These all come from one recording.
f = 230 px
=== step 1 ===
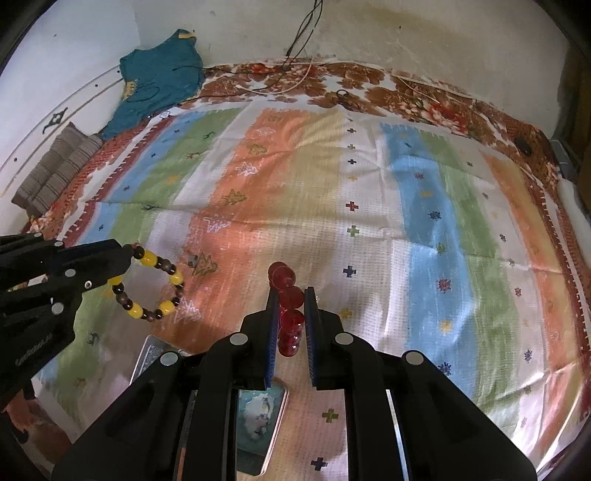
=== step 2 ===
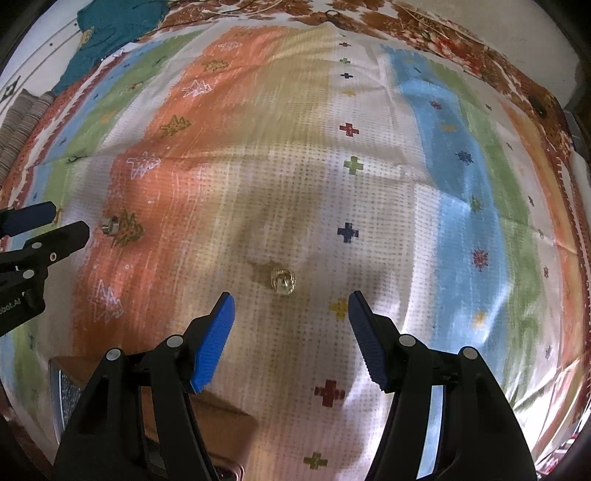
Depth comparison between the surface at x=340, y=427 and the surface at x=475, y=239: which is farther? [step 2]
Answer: I think the surface at x=475, y=239.
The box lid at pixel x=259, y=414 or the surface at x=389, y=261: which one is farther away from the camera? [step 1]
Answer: I'd go with the surface at x=389, y=261.
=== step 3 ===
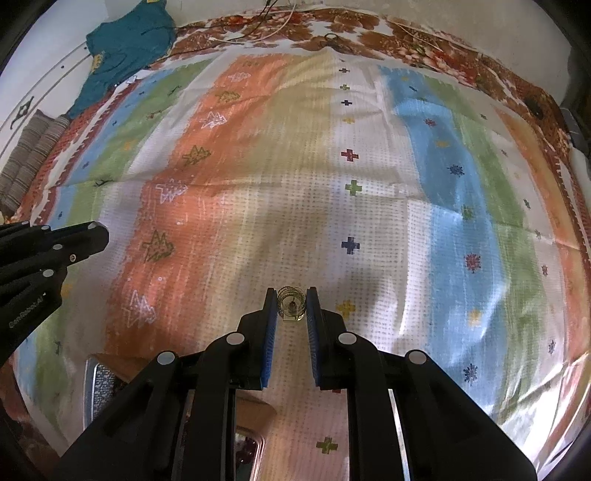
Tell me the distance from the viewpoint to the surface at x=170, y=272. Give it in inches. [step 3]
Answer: About 7.6 inches.
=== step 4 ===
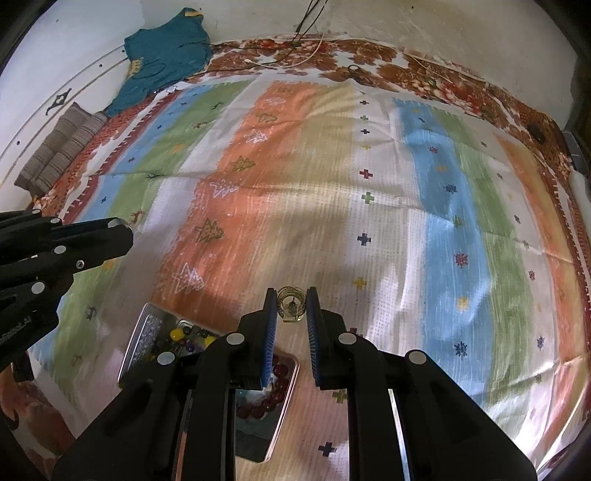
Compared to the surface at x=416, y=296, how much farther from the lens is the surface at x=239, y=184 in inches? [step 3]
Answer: 1.7 inches more distance.
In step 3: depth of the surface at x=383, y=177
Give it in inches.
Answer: Estimated at 8.7 inches.
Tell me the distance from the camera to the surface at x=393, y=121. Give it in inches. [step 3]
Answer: Roughly 10.6 inches.
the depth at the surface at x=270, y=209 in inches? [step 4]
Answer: Around 11.3 inches.
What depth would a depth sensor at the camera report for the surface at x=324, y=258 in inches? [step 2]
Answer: Close to 6.3 inches.
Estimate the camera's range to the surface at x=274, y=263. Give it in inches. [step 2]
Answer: It's 6.3 inches away.
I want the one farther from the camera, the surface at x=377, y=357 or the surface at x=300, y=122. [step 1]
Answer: The surface at x=300, y=122 is further.
